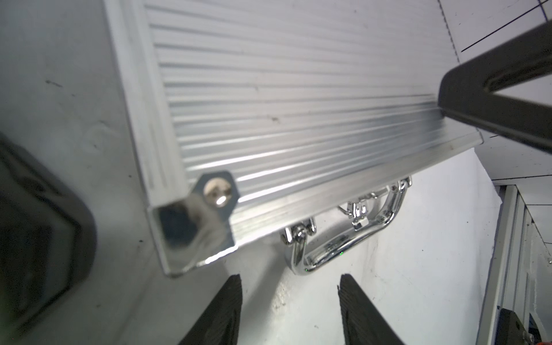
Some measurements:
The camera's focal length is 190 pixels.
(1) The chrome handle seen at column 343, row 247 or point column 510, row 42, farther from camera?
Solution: The chrome handle seen at column 343, row 247
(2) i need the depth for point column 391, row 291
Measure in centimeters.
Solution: Roughly 15.6 centimeters
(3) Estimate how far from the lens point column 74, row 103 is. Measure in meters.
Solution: Roughly 0.083 meters
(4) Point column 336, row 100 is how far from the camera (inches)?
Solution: Roughly 2.8 inches
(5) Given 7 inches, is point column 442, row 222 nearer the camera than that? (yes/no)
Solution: No
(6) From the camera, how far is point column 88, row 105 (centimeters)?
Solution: Roughly 8.5 centimeters
